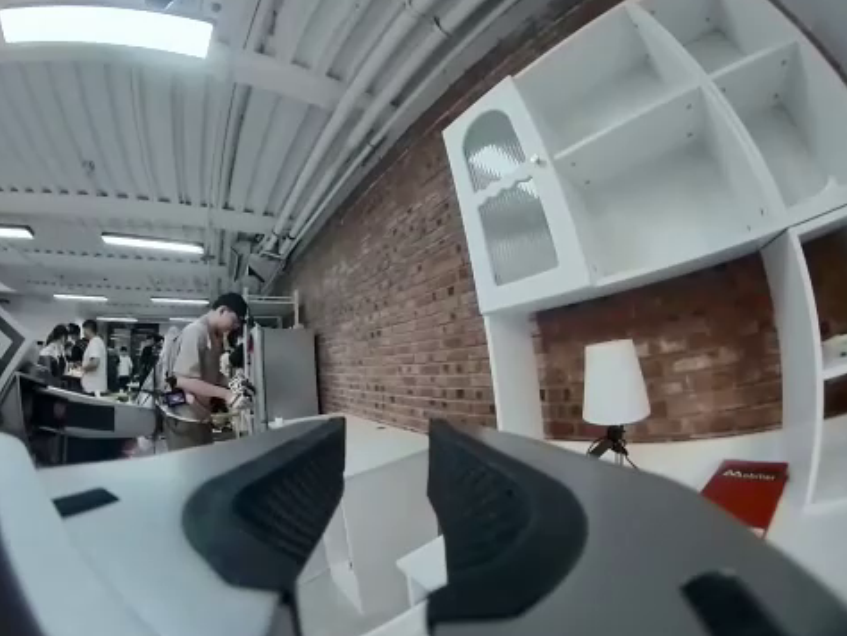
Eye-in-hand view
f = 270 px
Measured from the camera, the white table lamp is 0.461m away.
